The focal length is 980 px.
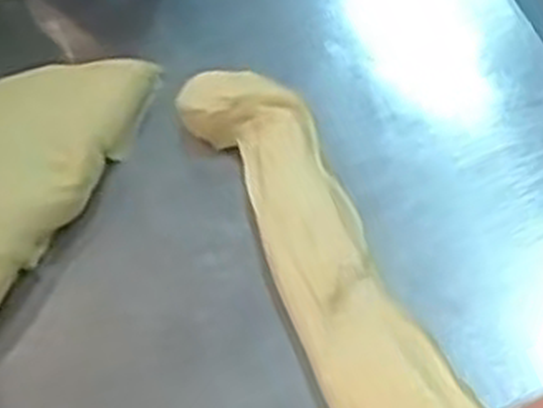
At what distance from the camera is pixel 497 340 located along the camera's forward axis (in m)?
0.623

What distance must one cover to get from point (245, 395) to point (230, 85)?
0.225 meters

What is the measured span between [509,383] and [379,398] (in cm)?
8.8

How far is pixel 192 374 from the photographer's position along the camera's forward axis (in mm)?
650

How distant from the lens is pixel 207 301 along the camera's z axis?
678 mm

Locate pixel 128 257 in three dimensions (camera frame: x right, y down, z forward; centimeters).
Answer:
(-9.3, 3.7, 69.6)

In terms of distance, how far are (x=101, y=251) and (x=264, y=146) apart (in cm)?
12.9

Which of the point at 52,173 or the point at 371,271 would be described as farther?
the point at 52,173

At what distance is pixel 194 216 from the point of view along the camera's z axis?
0.717 meters

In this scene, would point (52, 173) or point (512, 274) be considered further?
point (52, 173)

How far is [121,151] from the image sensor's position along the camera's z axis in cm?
75.3

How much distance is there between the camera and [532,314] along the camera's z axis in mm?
629

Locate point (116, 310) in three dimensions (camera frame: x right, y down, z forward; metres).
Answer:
(-0.098, 0.071, 0.675)

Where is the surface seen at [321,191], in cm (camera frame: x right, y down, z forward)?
(3.5, -0.8, 68.3)

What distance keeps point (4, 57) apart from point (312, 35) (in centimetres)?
26.9

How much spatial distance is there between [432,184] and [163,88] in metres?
0.218

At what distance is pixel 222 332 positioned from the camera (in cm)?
66.5

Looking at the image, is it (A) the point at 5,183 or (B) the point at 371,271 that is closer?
(B) the point at 371,271

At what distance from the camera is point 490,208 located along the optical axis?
687 millimetres

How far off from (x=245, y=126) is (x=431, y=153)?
0.437ft

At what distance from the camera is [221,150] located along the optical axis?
2.433 ft
